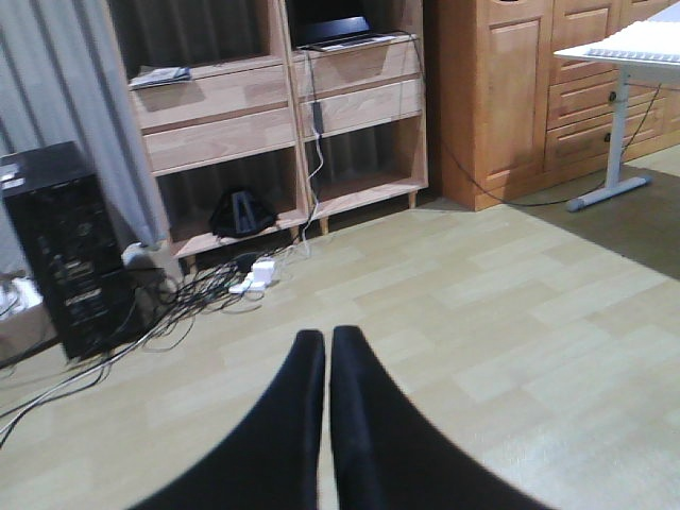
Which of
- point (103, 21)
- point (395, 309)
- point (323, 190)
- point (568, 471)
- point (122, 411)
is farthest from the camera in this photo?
point (323, 190)

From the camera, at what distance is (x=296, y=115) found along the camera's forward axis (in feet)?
6.69

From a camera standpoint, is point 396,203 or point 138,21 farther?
point 396,203

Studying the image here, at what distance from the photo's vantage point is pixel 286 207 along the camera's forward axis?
92.23 inches

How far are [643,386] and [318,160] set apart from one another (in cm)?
140.5

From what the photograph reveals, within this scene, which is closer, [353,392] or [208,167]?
[353,392]

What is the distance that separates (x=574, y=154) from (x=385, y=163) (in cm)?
88.9

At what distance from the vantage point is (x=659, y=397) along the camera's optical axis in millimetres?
1286

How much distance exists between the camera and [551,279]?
5.914 ft

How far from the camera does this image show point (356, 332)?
0.11m

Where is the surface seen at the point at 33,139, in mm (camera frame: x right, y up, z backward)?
(-1149, 363, -2077)

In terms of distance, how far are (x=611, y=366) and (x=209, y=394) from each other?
1.09 meters

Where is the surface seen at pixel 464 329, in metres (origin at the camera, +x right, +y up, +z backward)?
(0.420, -0.299, -1.616)

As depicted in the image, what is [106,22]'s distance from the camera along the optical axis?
180.8cm

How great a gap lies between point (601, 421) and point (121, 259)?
140.0 centimetres

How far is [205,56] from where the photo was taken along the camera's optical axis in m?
2.17

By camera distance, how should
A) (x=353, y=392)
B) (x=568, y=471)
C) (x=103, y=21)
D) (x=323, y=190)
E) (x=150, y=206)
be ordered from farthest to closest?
(x=323, y=190) → (x=150, y=206) → (x=103, y=21) → (x=568, y=471) → (x=353, y=392)

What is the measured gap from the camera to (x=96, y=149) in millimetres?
2185

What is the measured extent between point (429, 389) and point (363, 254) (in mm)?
805

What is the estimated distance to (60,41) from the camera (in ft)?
6.59

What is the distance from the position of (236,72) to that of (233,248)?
0.75 meters

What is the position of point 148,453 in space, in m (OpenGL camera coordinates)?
(-0.448, -0.552, -1.328)

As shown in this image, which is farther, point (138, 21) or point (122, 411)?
point (138, 21)
